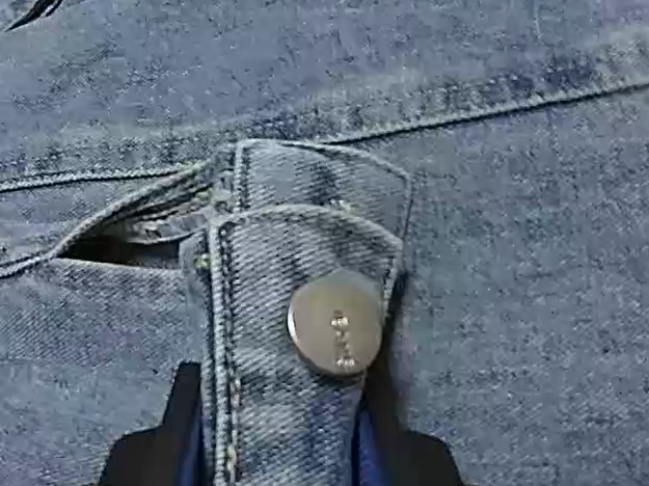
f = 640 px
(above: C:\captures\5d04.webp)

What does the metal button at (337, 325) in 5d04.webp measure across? 17 mm
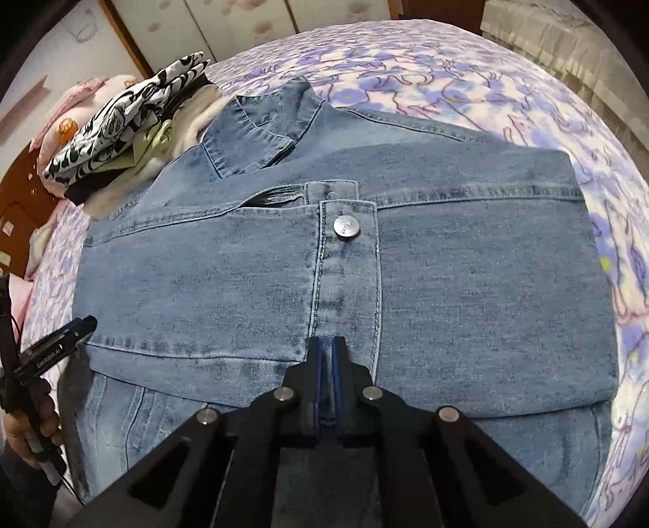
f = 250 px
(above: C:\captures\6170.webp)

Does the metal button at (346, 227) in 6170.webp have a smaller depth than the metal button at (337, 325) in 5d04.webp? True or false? False
